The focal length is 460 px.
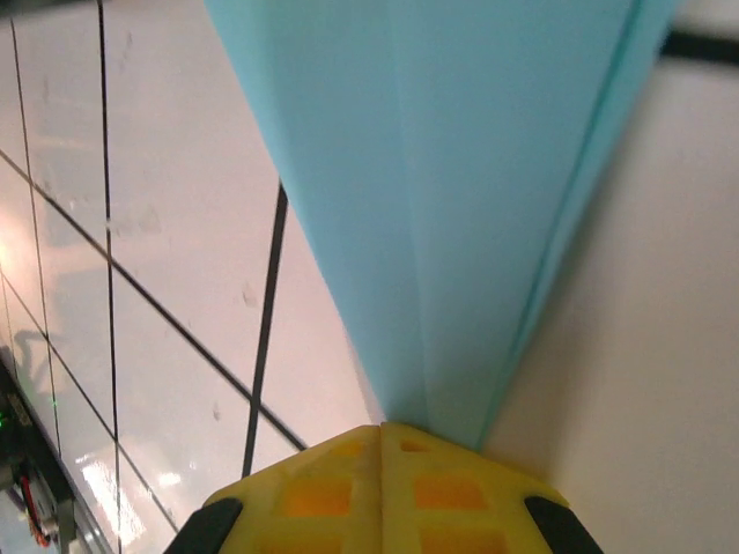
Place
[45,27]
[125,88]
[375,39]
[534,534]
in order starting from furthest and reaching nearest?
[45,27] → [125,88] → [375,39] → [534,534]

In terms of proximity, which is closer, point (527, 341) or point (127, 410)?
point (527, 341)

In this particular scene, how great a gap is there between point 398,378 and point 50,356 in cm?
28.3

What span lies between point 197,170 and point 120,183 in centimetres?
5.4

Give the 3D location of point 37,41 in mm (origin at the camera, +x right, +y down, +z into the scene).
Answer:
(-137, -97, 188)

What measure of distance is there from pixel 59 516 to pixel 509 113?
1.308 ft

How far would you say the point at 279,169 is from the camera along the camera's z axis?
0.102 meters

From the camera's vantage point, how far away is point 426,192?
0.078 m

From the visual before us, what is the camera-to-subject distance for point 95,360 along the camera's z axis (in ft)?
0.722

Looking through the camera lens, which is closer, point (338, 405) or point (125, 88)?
point (338, 405)

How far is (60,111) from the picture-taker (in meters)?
0.187

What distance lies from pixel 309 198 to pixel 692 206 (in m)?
0.068

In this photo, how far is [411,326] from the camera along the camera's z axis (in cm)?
8.5

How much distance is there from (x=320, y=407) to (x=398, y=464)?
0.040 m

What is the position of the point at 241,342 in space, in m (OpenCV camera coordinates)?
(-0.036, 0.018, 0.127)

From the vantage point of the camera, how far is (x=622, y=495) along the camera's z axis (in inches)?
2.57

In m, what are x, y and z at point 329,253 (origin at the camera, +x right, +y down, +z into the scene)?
(-0.009, -0.005, 0.097)

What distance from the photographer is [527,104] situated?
0.211ft

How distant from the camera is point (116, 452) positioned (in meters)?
0.227

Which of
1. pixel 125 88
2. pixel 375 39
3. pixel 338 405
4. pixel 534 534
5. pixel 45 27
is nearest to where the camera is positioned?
pixel 534 534

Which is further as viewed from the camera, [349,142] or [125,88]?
[125,88]

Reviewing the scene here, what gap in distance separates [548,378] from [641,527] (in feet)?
0.078

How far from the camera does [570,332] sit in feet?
0.216
